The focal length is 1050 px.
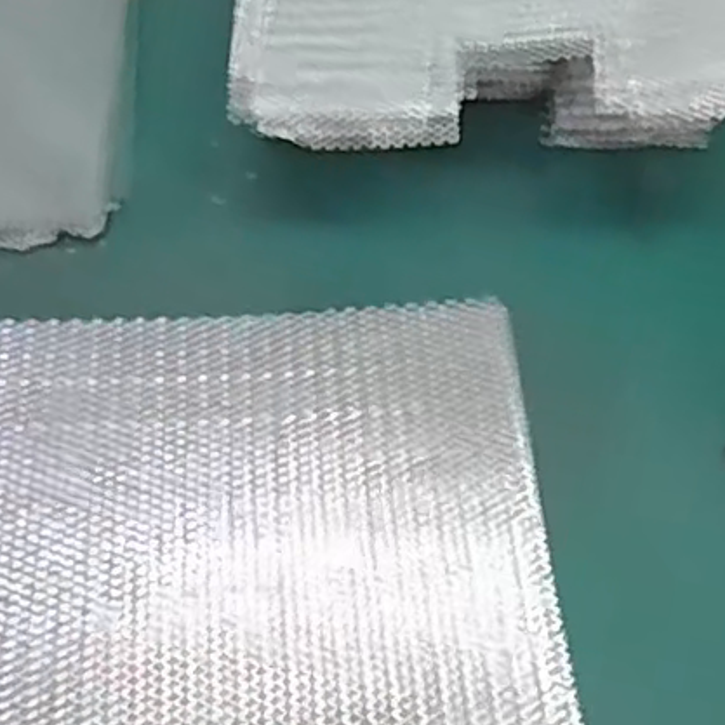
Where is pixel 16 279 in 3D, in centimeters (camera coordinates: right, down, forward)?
(-16.8, -3.9, 53.1)

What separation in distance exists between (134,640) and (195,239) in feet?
0.72

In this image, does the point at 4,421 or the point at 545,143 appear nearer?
the point at 4,421

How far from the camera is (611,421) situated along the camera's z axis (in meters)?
0.49

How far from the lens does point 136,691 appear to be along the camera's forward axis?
0.41 metres

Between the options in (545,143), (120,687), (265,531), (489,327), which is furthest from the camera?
(545,143)

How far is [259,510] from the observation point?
46.0 cm

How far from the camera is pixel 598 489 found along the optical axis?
467 millimetres

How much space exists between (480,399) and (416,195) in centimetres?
14.3

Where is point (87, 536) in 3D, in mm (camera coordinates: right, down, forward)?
(-116, 75, 448)

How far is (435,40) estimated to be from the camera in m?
0.49

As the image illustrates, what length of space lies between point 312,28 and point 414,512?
8.90 inches

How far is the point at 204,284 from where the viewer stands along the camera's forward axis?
552 millimetres

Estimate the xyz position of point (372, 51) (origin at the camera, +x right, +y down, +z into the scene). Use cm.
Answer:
(0.6, -14.0, 49.1)

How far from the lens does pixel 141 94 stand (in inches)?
23.15

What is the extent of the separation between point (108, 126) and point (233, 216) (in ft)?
0.26

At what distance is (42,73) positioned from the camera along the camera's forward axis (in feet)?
1.91

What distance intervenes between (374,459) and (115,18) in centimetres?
31.5

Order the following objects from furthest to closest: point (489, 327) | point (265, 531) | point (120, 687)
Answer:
1. point (489, 327)
2. point (265, 531)
3. point (120, 687)

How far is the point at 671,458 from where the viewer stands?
47.7 cm

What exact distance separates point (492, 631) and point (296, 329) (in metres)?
0.18

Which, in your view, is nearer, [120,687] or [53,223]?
[120,687]

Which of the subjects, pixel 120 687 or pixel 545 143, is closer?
pixel 120 687
